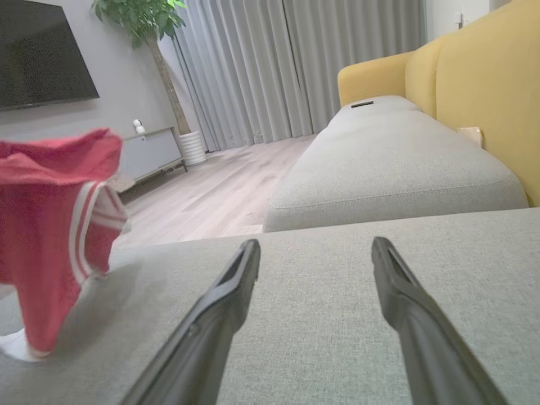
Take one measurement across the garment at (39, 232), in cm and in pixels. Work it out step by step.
Real size ≈ 21.5 cm
Opposite edges: (39, 141), (39, 360)
Size in pixels = 360 - 141 = 219 px
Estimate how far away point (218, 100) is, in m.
3.774
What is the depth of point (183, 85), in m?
3.663
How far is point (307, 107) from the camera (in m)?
3.625
